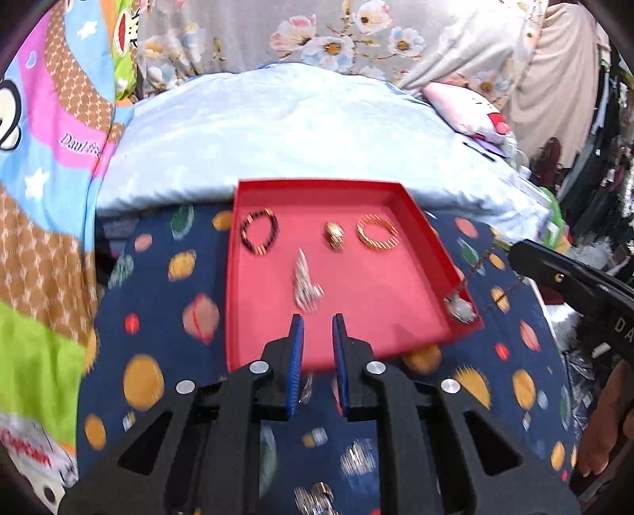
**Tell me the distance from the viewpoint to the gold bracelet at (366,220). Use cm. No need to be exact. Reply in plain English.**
The gold bracelet at (366,220) appears at a camera distance of 35 cm.

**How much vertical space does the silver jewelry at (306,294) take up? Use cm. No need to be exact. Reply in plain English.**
As it sits, the silver jewelry at (306,294) is 2 cm tall.

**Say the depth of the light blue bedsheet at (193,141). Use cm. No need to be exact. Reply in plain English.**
The camera depth at the light blue bedsheet at (193,141) is 38 cm.

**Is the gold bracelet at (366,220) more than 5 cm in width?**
yes

